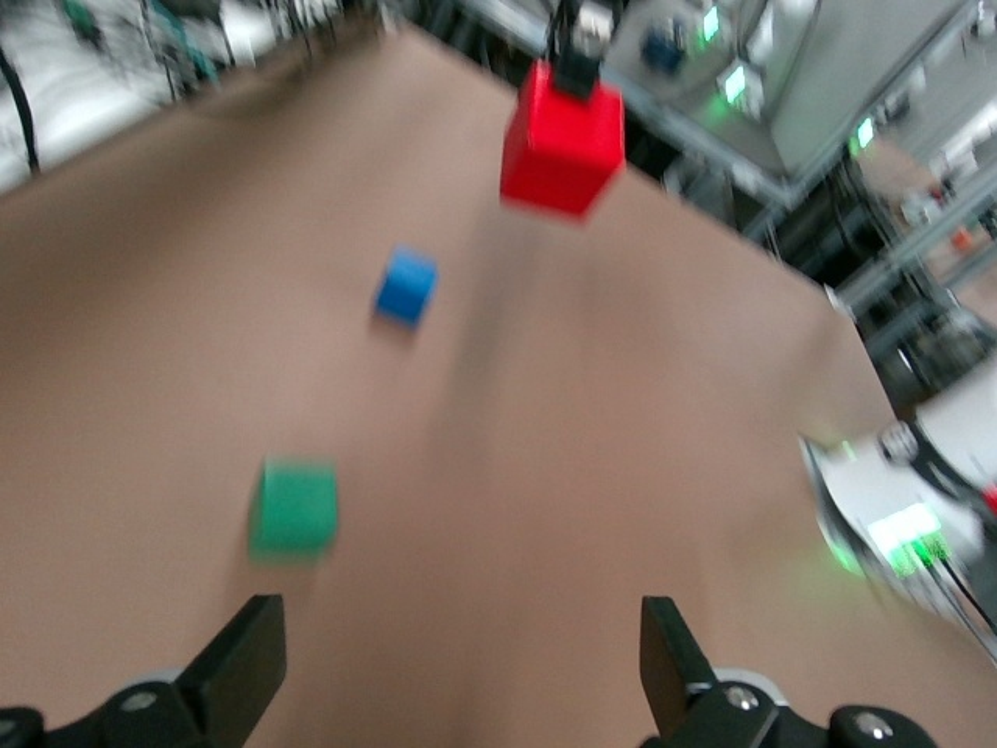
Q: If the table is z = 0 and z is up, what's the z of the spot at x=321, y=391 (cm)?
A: about 0.0cm
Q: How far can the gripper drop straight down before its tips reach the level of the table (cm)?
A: about 27.4cm
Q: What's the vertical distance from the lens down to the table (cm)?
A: about 42.3cm
